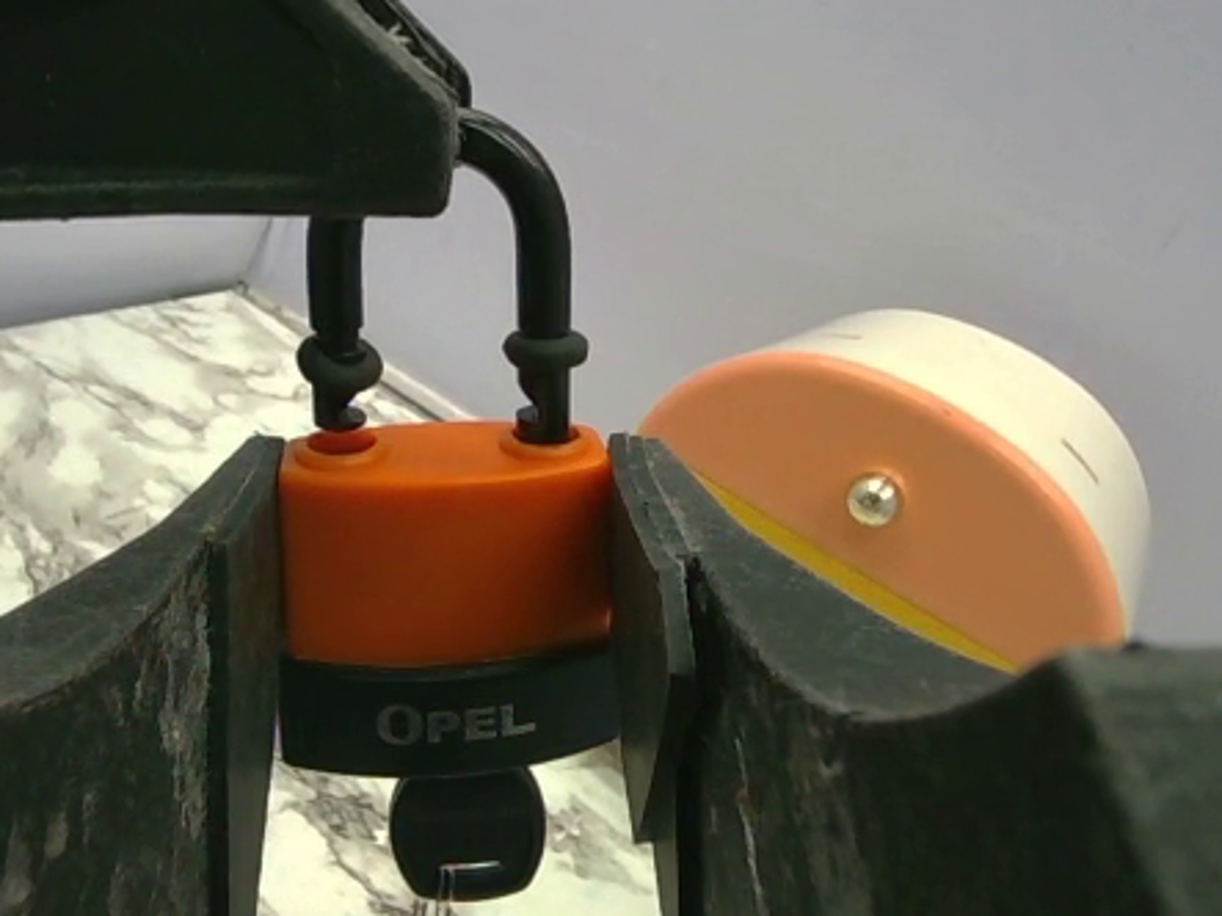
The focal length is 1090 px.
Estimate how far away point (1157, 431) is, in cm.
58.3
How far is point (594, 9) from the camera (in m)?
0.74
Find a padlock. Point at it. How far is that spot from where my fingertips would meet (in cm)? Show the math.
Where the fingertips would meet: at (454, 456), depth: about 14.9 cm
Padlock: at (448, 544), depth: about 13.0 cm
Forward = object depth - fingertip depth = 13.0 - 14.9 = -1.9 cm
Right of the fingertips: about 0.0 cm
Down from the fingertips: about 0.8 cm
Total distance = sqrt(forward^2 + right^2 + down^2) = sqrt((-1.9)^2 + 0.0^2 + 0.8^2) = 2.1 cm
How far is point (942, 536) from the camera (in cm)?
42.9
